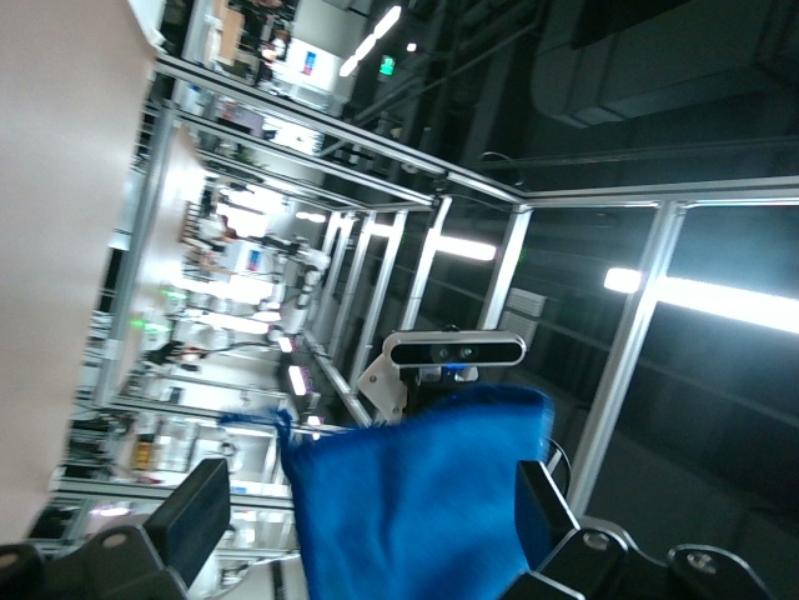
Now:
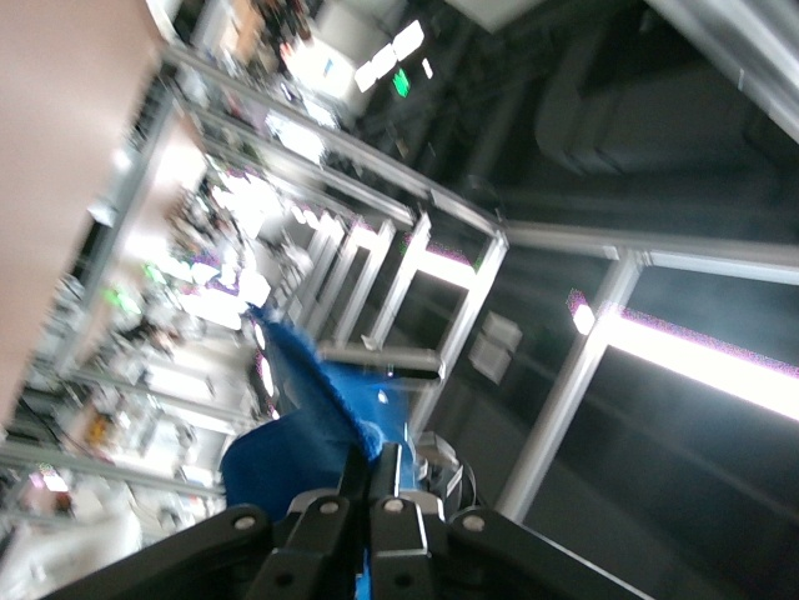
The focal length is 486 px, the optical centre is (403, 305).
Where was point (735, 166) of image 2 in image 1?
[750, 96]
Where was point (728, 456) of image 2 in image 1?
[781, 396]
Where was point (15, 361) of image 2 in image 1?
[62, 402]
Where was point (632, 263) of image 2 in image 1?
[675, 216]
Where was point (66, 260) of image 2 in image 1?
[96, 293]
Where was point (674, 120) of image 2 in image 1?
[678, 58]
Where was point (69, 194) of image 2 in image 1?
[89, 227]
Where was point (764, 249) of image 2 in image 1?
out of view
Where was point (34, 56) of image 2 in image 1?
[40, 91]
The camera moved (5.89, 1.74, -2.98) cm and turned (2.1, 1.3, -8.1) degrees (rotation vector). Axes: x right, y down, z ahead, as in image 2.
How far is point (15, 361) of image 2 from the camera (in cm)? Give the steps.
In image 1: (62, 402)
Lens distortion: small
Without the rotation = (62, 402) rotated by (-2.1, -1.3, 8.1) degrees = (31, 371)
Disparity in x = 31 − 15 = 16 px
Pixels from centre = 31 − 403 = -372 px
Depth = (focal length × move right − pixels from centre × move ahead) / disparity = (486 × 5.89 − (-372) × (-2.98)) / 16 = (2862.54 − 1108.56) / 16 = 1753.98 / 16 = 109.6 cm
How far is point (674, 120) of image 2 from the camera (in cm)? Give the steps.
In image 1: (678, 58)
Lens distortion: small
Without the rotation = (678, 58) rotated by (-2.1, -1.3, 8.1) degrees = (689, 122)
Disparity in x = 689 − 674 = 15 px
Pixels from centre = 689 − 403 = 286 px
Depth = (focal length × move right − pixels from centre × move ahead) / disparity = (486 × 5.89 − 286 × (-2.98)) / 15 = (2862.54 − (-852.28)) / 15 = 3714.82 / 15 = 247.7 cm
